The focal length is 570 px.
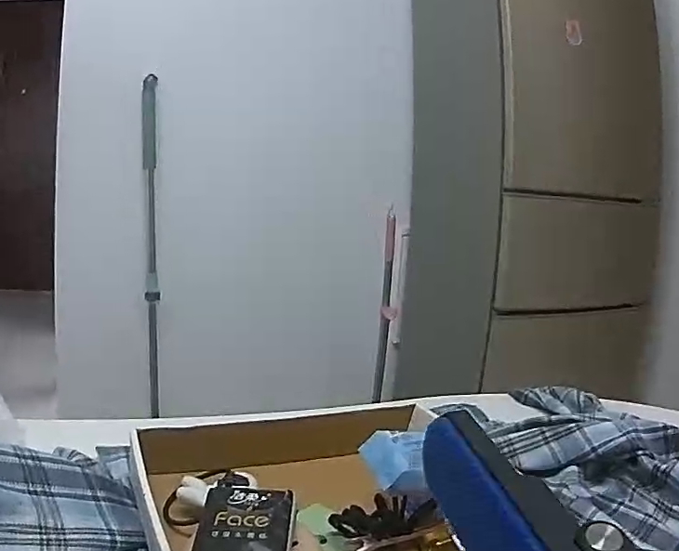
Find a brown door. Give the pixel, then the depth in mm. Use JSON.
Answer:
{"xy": [3, 142], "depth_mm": 3409}

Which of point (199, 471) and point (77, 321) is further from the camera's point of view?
point (77, 321)

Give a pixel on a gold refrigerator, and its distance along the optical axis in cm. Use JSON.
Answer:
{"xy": [561, 142], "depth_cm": 116.0}

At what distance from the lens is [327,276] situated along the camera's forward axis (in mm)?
1566

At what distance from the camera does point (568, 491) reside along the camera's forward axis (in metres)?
0.405

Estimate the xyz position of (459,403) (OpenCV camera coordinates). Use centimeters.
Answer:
(13.5, 13.8, 60.6)

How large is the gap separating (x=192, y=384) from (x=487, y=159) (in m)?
0.943

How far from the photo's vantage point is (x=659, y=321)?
5.003 ft

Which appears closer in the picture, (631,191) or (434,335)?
(631,191)

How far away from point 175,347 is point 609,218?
1.141m

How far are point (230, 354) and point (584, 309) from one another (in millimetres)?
918

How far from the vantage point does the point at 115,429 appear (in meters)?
0.467

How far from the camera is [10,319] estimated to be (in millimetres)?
3079

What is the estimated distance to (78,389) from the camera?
1.387m

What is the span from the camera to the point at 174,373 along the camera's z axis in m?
1.462

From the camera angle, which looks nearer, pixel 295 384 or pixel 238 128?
pixel 238 128

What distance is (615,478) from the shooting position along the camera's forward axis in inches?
17.20

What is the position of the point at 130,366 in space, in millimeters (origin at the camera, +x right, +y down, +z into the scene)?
(-542, 246, 1423)

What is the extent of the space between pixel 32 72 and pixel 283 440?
3.928 metres
